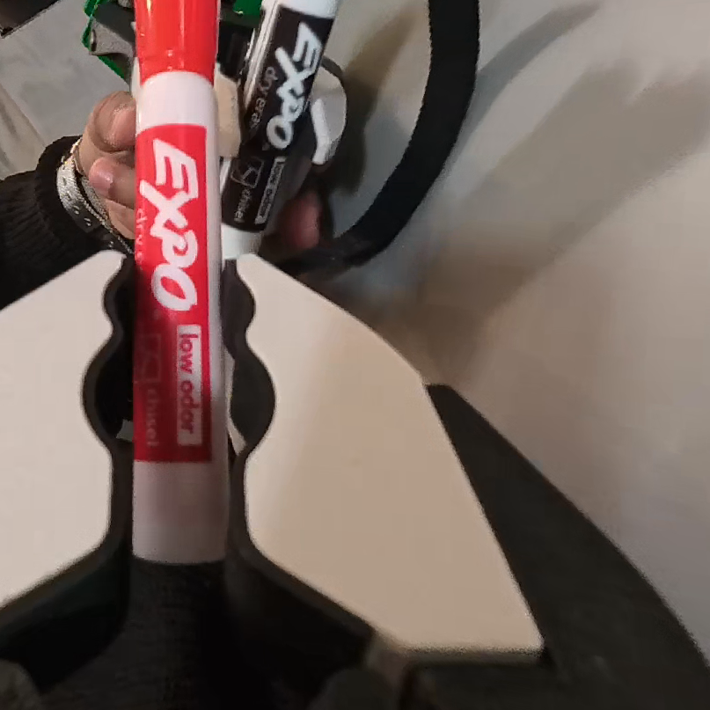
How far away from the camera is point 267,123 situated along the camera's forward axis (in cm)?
19.7

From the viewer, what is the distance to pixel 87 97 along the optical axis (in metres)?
0.791

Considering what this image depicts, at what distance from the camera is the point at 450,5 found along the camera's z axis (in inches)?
8.35

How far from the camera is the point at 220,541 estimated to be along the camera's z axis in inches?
5.01

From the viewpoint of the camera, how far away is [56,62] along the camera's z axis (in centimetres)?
75.4

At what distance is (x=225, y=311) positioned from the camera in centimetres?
12.8

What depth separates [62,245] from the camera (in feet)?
1.145

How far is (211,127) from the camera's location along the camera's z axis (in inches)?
5.23
